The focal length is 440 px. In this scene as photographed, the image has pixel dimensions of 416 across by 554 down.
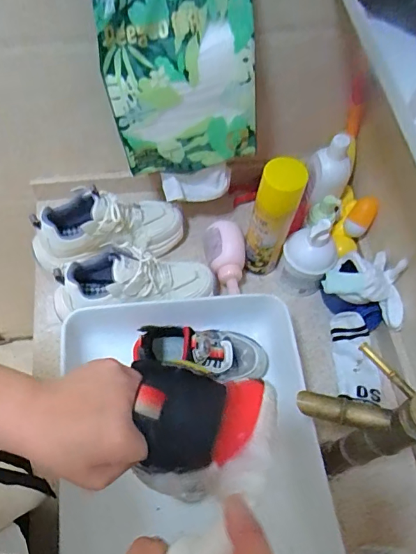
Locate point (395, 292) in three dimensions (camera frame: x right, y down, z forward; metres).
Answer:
(0.290, 0.029, 0.698)

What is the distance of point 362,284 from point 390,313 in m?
0.075

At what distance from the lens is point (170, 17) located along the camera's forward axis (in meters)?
0.570

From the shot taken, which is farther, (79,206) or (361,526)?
(79,206)

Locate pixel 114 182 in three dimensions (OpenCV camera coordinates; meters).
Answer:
(-0.177, -0.174, 0.840)

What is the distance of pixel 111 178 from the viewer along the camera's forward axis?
0.838 meters

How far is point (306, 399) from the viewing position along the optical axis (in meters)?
0.472

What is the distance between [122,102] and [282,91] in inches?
11.41

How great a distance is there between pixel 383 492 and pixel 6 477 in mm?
509

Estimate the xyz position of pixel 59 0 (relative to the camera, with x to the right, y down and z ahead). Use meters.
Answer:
(-0.191, -0.348, 0.596)

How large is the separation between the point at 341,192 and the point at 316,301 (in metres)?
0.185

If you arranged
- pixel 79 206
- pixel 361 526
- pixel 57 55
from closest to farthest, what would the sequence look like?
1. pixel 361 526
2. pixel 57 55
3. pixel 79 206

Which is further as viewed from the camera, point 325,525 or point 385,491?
point 385,491

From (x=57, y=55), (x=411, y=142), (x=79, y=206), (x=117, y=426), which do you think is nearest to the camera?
(x=117, y=426)

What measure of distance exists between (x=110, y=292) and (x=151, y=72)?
29.7 centimetres

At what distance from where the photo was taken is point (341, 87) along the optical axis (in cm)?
75.3

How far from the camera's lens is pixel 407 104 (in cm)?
45.6

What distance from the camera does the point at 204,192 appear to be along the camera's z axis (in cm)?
76.9

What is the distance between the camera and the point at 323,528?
536mm

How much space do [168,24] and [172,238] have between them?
323 millimetres

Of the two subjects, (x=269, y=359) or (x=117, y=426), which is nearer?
(x=117, y=426)

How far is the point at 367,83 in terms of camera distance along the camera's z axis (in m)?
0.738

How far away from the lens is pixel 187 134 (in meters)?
0.671
